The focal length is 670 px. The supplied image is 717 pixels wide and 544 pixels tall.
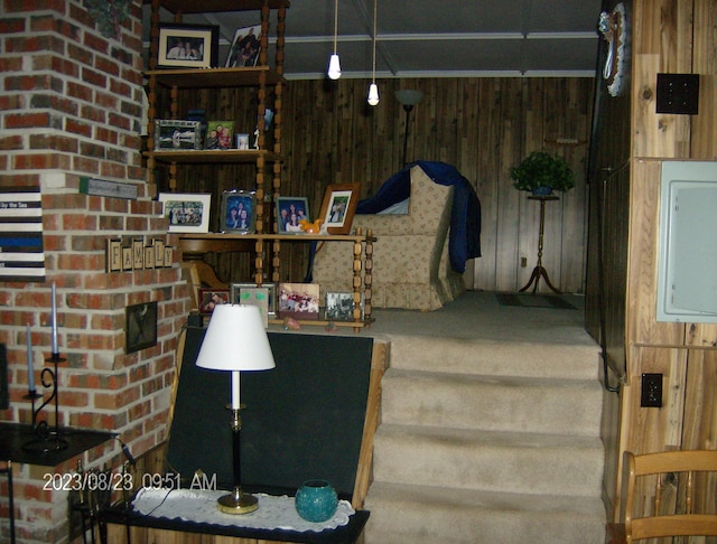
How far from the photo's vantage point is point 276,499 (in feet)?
8.77

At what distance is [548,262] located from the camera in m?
7.19

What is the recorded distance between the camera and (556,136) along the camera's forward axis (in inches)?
284

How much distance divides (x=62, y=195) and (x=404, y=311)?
2712mm

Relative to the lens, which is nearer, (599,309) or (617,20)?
(617,20)

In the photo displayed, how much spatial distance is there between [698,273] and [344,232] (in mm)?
1998

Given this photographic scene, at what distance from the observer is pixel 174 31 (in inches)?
155

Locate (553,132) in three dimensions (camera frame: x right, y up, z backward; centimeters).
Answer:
(210, 149, -721)

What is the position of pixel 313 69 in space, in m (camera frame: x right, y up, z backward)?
(-0.49, 2.20, -7.32)

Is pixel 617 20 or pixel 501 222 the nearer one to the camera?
pixel 617 20

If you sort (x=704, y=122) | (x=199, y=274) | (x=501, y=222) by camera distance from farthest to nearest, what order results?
(x=501, y=222) > (x=199, y=274) > (x=704, y=122)

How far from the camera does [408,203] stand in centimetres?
503

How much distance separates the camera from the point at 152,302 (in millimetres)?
3074

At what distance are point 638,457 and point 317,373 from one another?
5.29 feet

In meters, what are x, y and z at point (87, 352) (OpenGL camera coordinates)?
(-1.11, -0.33, -2.75)

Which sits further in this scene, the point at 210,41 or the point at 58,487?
the point at 210,41

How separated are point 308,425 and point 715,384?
1.67 m

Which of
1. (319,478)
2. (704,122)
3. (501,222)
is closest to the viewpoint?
(704,122)

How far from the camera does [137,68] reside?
3076 millimetres

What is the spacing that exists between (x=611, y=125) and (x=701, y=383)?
1244 millimetres

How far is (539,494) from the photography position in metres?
2.94

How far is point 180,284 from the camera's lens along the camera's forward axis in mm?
3352

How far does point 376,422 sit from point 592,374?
109cm
